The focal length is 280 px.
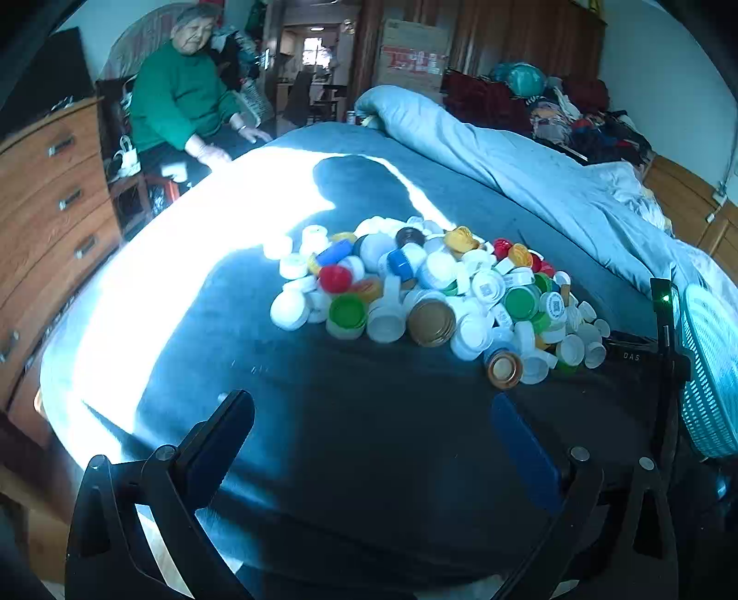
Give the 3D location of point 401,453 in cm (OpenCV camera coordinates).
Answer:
(2.0, 8.8, 16.3)

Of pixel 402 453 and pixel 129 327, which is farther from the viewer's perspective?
pixel 129 327

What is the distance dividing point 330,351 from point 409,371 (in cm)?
6.2

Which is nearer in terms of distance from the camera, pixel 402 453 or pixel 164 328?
pixel 402 453

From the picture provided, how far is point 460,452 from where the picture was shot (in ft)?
0.547

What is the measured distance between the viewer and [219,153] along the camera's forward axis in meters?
0.714

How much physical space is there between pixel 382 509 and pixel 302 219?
1.152 ft

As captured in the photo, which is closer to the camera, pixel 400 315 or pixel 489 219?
pixel 400 315

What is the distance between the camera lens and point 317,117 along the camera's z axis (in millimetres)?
3375

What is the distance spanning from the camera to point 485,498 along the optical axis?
145 mm

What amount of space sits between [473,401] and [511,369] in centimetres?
4.4

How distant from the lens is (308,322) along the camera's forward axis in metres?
0.231

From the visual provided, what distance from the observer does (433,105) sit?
0.844m

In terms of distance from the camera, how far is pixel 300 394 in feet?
0.598

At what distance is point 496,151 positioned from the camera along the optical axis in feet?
2.713

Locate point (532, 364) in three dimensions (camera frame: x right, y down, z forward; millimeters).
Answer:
(143, 45, 215)

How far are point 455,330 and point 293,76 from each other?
413.8cm

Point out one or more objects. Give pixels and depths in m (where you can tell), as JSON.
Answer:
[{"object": "green sweater", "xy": [179, 96]}, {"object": "wooden dresser", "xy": [50, 208]}, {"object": "teal plastic basket", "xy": [711, 369]}, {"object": "dark blue bed cover", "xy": [323, 415], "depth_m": 0.175}]
